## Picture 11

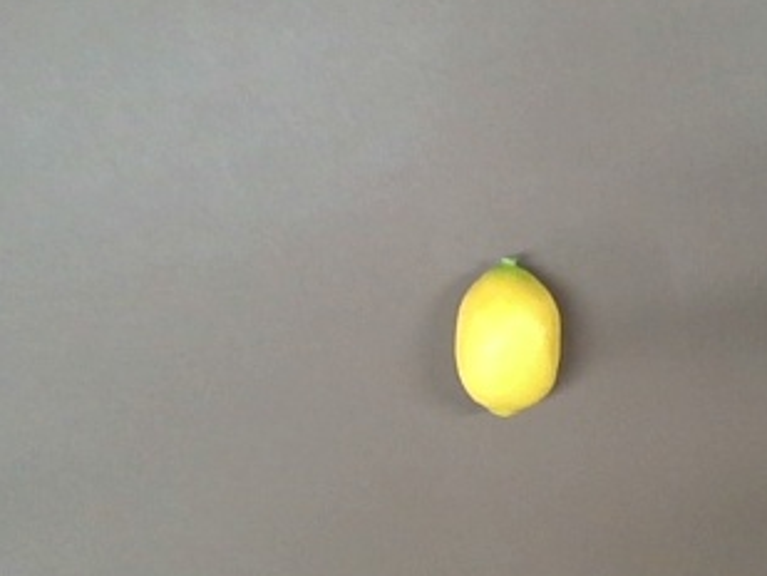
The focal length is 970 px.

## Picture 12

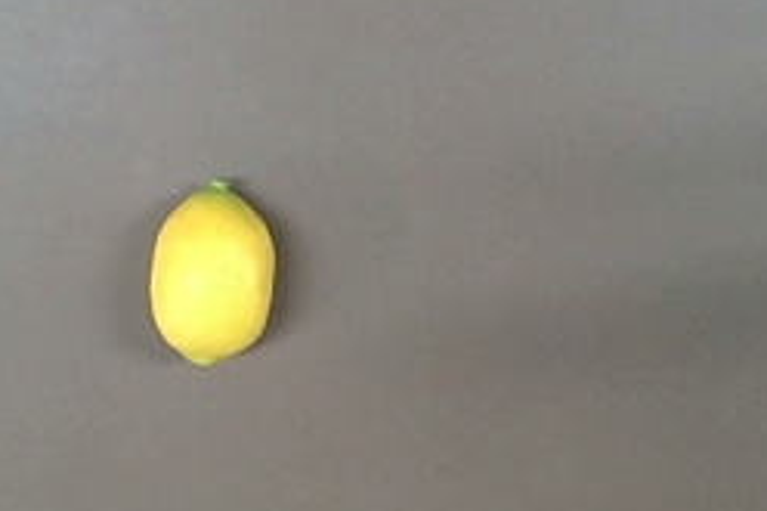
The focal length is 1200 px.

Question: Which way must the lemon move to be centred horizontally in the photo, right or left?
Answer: right

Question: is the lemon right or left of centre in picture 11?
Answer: right

